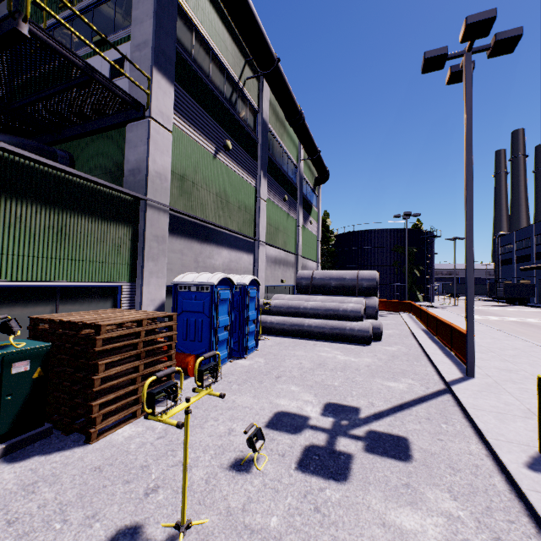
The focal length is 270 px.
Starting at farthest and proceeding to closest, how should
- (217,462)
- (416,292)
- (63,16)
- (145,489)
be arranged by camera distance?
(416,292) > (63,16) > (217,462) > (145,489)

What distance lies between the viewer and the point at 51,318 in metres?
5.07

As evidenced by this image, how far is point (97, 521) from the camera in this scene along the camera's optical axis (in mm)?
3037

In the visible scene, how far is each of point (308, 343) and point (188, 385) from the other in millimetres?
6505

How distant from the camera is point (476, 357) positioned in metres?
9.95

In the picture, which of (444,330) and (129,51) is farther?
(444,330)

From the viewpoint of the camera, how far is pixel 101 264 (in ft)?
22.7

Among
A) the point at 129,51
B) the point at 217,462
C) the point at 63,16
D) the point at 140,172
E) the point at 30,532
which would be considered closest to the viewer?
the point at 30,532

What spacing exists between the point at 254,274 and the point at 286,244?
597cm

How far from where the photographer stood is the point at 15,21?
533cm

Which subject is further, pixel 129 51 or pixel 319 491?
pixel 129 51

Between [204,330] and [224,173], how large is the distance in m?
7.49

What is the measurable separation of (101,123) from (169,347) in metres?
7.63

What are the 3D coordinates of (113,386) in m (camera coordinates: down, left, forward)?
(2.23, 3.01, 5.20)

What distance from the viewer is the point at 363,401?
635 cm

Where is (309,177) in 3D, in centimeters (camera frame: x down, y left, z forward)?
(-935, -393, 2708)

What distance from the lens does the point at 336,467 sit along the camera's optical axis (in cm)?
404

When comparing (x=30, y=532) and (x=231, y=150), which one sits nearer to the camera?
(x=30, y=532)

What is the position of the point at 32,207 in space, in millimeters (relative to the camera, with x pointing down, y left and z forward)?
(-1294, 4890, 5559)

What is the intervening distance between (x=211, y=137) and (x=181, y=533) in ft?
39.6

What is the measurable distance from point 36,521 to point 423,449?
5.39m

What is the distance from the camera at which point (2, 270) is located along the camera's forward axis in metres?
5.13

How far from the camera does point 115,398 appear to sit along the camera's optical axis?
518cm
